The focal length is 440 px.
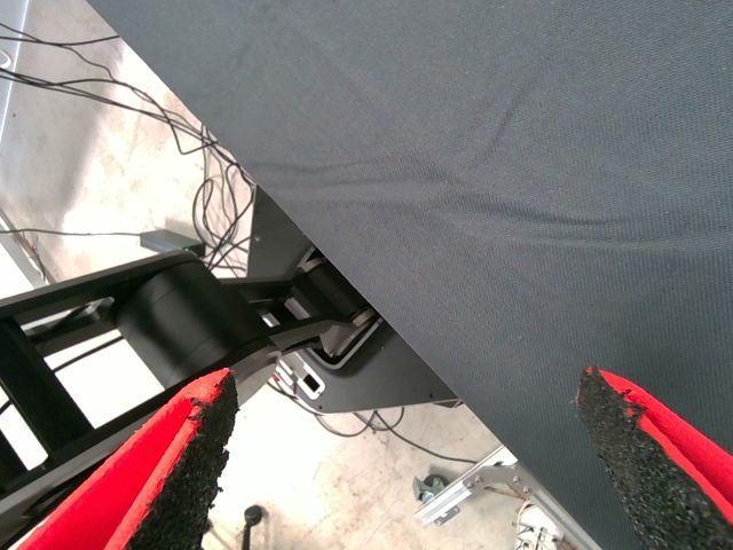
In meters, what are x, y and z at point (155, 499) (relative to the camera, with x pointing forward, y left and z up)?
(0.063, 0.031, -0.031)

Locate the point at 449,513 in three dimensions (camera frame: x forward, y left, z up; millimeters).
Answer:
(1197, -219, -629)

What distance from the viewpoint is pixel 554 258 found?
0.163 meters

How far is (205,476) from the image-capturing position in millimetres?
81

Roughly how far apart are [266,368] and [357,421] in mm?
1033

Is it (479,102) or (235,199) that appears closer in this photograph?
(479,102)

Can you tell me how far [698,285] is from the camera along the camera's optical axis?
5.69 inches

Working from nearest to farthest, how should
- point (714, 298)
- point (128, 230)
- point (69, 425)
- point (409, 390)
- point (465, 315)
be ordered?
point (714, 298), point (465, 315), point (69, 425), point (409, 390), point (128, 230)

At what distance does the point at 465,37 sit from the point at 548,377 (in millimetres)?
133

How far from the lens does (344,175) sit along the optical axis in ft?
0.643

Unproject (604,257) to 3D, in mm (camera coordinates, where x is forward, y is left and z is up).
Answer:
(156, -83, 9)

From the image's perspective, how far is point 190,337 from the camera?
476 mm

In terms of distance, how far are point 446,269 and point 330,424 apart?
1462mm

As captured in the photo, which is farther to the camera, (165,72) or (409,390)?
(409,390)

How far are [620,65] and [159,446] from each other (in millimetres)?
167

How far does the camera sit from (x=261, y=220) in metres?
1.013

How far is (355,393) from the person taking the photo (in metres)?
0.967

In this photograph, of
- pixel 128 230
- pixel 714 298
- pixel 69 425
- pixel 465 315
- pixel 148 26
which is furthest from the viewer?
pixel 128 230

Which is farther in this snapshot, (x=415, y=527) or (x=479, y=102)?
(x=415, y=527)

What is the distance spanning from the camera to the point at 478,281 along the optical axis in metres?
0.179

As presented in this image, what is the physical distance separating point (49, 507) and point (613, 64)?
18.32 inches

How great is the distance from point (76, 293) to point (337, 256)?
354 mm

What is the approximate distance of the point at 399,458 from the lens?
1430mm
